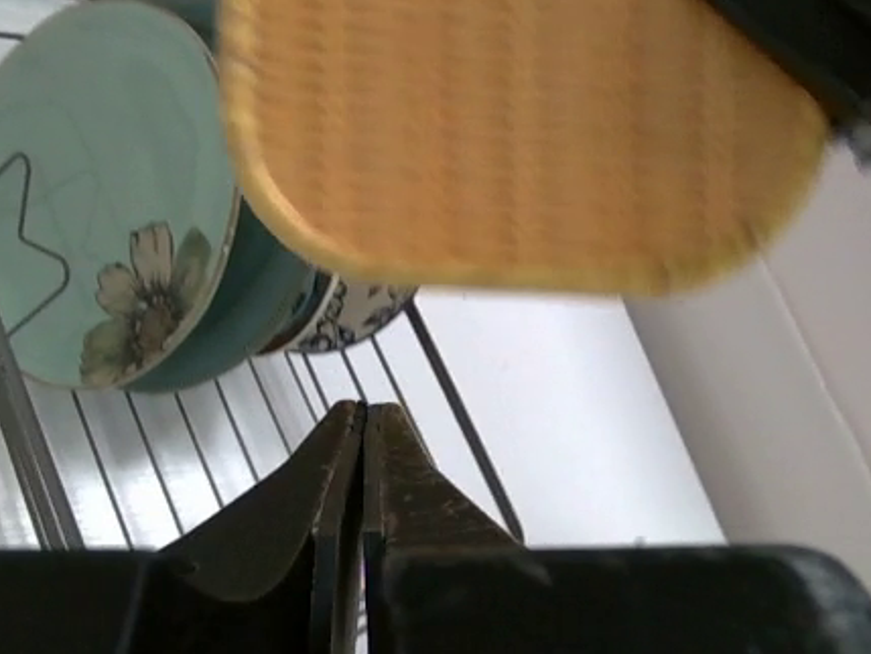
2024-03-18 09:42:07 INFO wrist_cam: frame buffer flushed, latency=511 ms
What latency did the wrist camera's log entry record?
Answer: The recorded latency was 511 ms.
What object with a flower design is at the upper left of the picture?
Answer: It is a plate.
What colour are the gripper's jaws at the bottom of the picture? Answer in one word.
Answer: Black
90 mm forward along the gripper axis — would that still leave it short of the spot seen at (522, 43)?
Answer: Yep.
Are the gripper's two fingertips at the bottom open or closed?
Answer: The two fingertips are closed together.
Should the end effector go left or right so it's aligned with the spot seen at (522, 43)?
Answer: Right.
